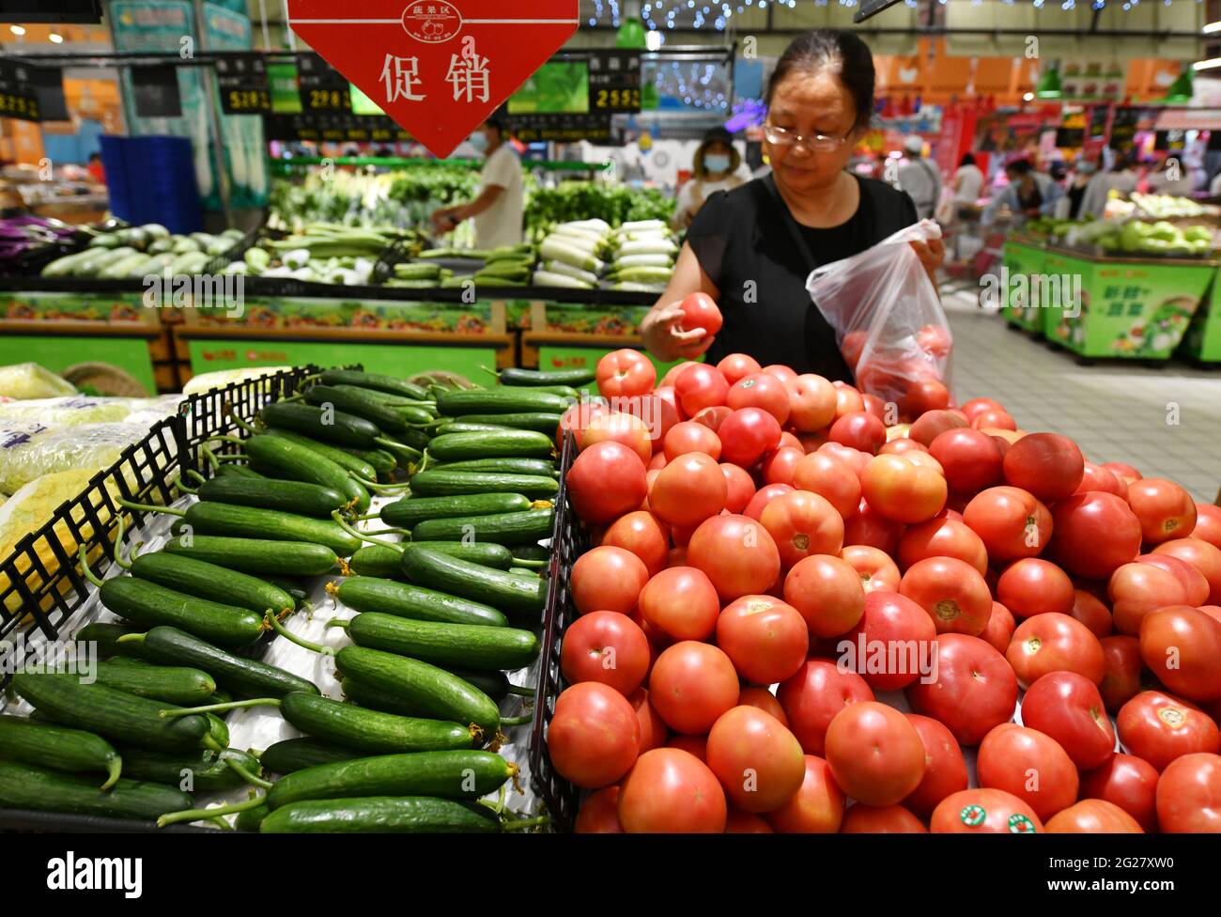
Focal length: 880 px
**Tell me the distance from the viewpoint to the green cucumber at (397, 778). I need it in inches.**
20.7 inches.

